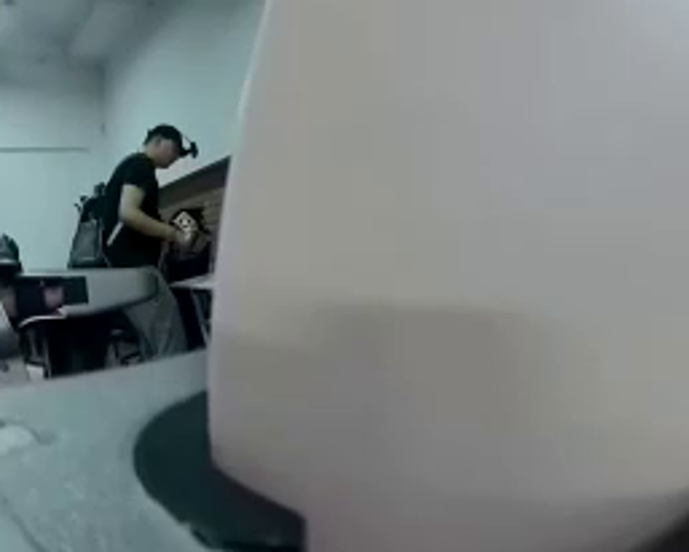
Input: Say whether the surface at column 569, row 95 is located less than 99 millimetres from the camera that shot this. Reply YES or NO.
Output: YES
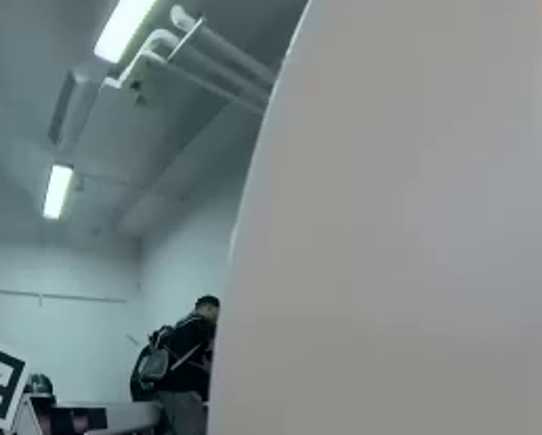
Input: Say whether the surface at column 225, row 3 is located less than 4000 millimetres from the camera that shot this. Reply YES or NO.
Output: YES
